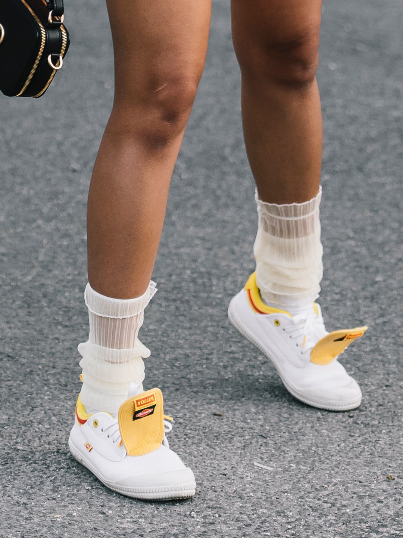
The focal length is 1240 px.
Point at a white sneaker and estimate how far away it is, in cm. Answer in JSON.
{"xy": [299, 349], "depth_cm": 190.1}
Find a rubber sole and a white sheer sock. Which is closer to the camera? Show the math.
Rubber sole: pixel (282, 377), depth ≈ 191.5 cm
White sheer sock: pixel (113, 349), depth ≈ 163.7 cm
Compare the depths: 163.7 < 191.5
Answer: white sheer sock
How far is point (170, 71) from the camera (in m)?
1.532
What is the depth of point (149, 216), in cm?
159.9
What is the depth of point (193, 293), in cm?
227.8
